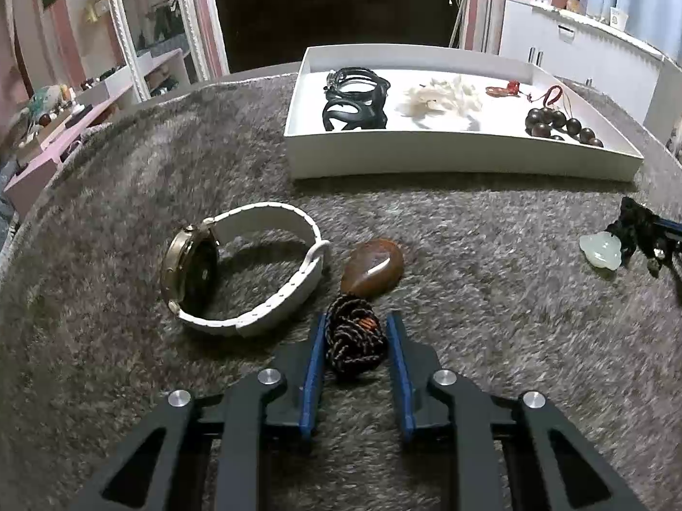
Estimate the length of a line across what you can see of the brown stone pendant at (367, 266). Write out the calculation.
Real span ~ 2.7 cm
Endpoints: (347, 261), (402, 275)
Span in the image = sqrt((402 - 347)**2 + (275 - 261)**2) = 57 px
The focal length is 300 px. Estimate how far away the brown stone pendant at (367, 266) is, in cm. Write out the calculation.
Distance = focal length * real span / span in the image = 300 * 2.7 / 57 = 14.2 cm
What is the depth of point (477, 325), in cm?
12.5
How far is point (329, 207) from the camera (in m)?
0.174
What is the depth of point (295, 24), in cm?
131.3
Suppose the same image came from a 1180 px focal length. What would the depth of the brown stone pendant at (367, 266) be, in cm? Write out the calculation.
Distance = focal length * real span / span in the image = 1180 * 2.7 / 57 = 55.9 cm
